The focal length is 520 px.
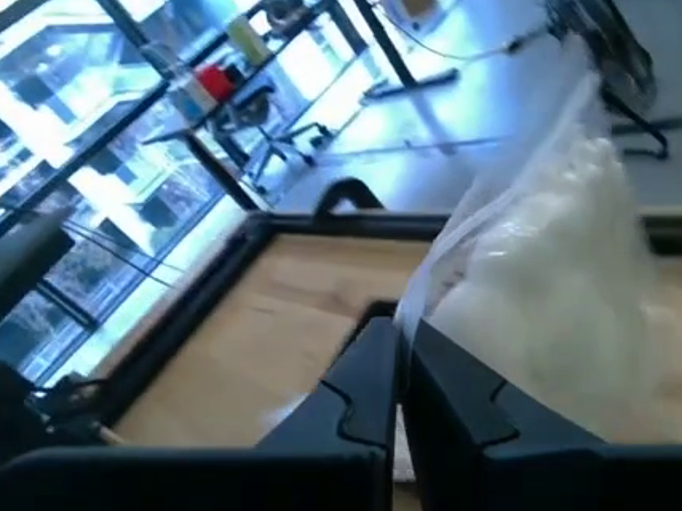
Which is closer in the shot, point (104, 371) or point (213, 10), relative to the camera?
point (104, 371)

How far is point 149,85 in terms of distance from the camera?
3.480 m

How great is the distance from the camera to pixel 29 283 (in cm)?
94.2

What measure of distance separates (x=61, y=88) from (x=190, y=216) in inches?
43.76

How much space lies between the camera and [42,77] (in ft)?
10.429

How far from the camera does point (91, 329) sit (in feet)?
11.017

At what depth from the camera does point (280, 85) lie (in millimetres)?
3724

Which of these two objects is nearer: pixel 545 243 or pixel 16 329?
pixel 545 243

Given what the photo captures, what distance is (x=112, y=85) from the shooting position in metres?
3.374

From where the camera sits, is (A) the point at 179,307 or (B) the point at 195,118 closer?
(A) the point at 179,307

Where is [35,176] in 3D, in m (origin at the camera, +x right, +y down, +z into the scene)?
(-1.895, -0.493, 3.240)

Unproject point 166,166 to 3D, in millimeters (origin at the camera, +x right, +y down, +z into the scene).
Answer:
(-1171, -599, 3509)

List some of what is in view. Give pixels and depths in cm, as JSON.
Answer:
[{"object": "white packet", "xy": [559, 278], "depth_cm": 13.9}]

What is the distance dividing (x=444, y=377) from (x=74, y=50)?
3821 millimetres

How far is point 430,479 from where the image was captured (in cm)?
7.9

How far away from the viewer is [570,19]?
1548 millimetres

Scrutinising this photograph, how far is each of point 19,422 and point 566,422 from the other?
2.049ft

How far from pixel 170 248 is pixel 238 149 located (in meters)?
0.833
